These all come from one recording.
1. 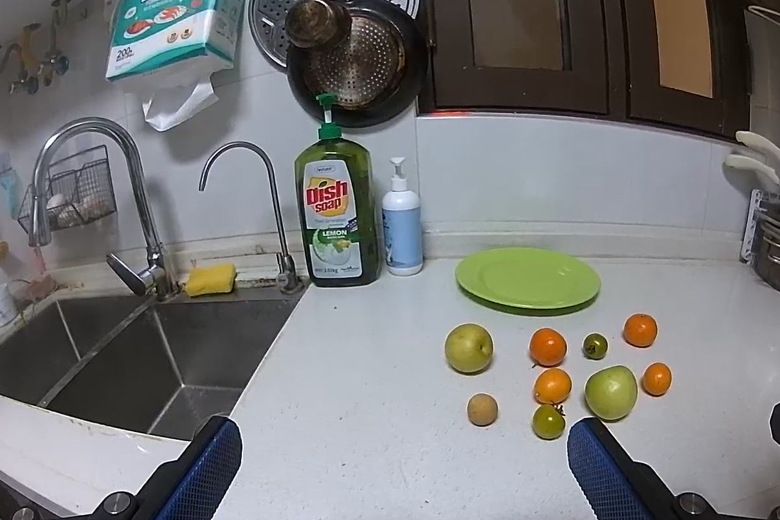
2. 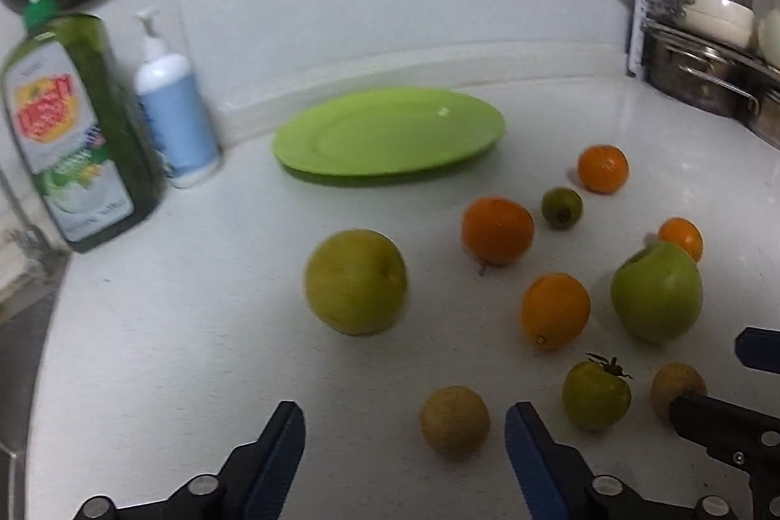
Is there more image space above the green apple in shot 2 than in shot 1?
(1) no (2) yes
1

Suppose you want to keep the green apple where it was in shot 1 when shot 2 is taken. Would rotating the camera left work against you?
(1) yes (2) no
2

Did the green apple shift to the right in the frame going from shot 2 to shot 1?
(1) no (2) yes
2

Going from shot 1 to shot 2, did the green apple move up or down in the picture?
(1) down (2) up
2

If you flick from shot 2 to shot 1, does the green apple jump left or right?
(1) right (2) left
1

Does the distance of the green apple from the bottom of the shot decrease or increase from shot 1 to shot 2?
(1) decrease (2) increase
2

